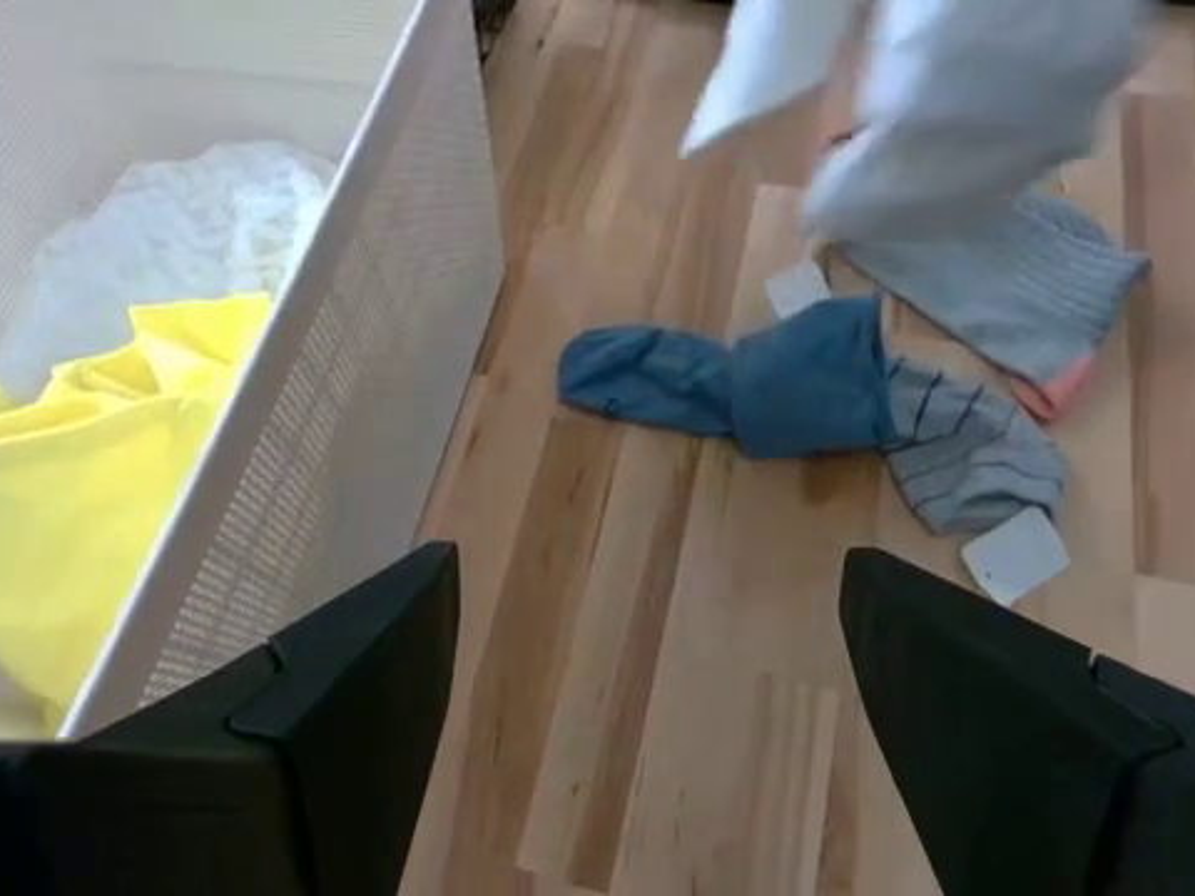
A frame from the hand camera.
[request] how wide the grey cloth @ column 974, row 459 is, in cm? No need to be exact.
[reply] 8 centimetres
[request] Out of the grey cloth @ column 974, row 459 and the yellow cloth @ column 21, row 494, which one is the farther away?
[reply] The grey cloth
